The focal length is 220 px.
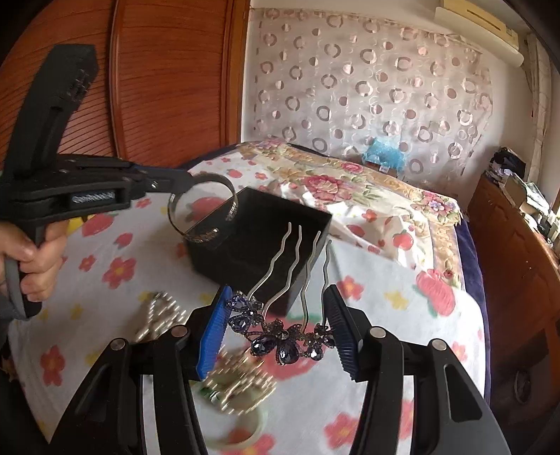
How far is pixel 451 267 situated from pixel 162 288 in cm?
92.4

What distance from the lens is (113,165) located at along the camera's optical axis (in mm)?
141

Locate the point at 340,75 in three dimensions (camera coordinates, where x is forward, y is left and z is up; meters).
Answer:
(1.514, -0.527, 1.330)

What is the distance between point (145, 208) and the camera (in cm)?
34.2

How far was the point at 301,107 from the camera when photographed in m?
1.84

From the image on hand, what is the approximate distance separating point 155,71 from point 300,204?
37.44 inches

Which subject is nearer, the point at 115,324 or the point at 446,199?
the point at 115,324

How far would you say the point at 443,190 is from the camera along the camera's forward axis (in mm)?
1566

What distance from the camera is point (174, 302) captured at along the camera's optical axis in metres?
0.20

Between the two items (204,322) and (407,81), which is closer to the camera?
(204,322)

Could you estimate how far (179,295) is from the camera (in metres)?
0.22

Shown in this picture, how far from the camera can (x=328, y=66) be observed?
150.4 cm

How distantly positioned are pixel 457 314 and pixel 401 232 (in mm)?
463

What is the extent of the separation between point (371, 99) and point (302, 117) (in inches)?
26.94

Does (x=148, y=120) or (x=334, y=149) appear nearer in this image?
(x=148, y=120)

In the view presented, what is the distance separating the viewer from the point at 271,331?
10.3 cm

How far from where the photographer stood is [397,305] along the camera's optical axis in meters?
0.22

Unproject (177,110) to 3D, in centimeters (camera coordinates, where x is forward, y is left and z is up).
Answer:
(88.1, 50.2, 58.3)

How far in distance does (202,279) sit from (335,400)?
0.19 metres

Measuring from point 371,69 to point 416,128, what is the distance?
2.067ft

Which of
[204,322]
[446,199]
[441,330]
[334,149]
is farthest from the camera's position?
[334,149]

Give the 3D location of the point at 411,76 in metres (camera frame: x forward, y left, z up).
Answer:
(1.231, -1.090, 1.272)

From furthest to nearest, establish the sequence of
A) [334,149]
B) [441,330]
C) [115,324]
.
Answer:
[334,149], [441,330], [115,324]
